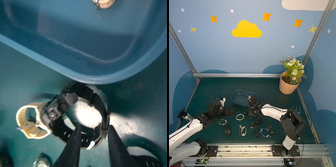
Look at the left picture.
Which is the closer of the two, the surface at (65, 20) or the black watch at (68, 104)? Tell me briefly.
Closer: the black watch at (68, 104)

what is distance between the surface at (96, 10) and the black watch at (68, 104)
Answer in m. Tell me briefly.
It comes to 0.112 m.

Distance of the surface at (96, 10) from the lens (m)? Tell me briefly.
0.116 m, roughly.

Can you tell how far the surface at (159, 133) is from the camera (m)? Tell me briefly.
I'd say 0.109 m.

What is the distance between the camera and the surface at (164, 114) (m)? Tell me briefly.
It's about 0.105 m away.

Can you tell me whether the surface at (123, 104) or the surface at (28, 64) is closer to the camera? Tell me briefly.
The surface at (123, 104), by the look of it.

